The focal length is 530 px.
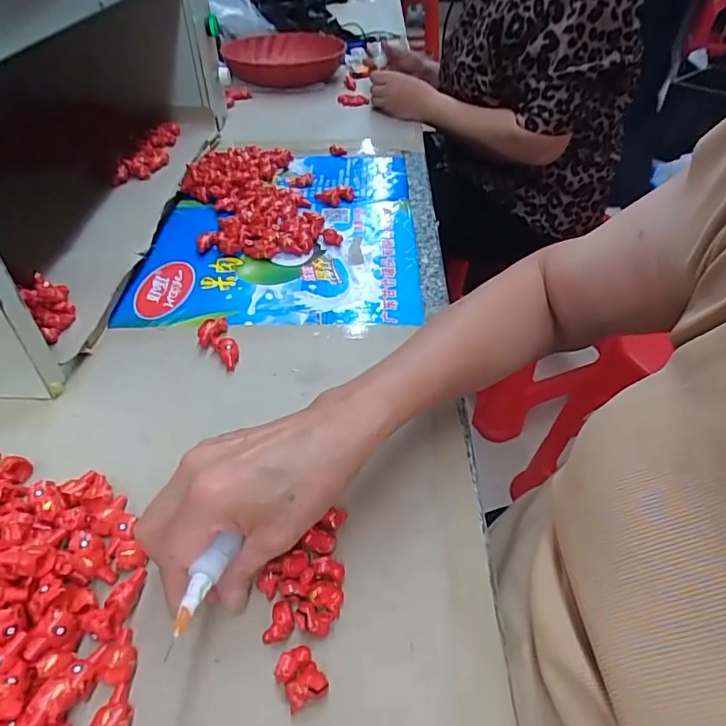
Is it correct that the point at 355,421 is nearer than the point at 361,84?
Yes

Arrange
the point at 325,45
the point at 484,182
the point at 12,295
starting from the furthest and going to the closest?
1. the point at 325,45
2. the point at 484,182
3. the point at 12,295

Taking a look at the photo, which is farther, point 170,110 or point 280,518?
point 170,110

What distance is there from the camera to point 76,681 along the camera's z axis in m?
0.26

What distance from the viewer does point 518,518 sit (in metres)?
0.41

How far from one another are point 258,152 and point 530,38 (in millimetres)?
410

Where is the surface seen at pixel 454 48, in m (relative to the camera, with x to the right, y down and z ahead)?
(0.152, -0.521, 0.875)

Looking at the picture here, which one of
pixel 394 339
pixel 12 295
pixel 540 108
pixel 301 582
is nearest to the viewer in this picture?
pixel 301 582

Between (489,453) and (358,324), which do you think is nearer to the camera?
(358,324)

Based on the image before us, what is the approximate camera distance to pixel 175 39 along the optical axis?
66.6cm

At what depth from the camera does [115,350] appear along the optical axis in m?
0.46

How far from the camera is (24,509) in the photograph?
0.33m

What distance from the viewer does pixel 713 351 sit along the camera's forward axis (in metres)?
0.24

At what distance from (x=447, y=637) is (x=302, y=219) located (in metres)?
0.46

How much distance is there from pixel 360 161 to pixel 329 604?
0.63 m

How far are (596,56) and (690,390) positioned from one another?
678mm

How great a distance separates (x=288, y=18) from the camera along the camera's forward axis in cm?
122.5

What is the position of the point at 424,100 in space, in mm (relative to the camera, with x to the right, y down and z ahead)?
(103, -441, 886)

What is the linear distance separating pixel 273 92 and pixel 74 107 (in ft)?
1.40

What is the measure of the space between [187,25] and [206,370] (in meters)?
0.55

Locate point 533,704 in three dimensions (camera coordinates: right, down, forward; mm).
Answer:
(90, 179, 278)

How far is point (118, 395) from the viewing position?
0.42 metres

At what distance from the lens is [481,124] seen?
850 mm
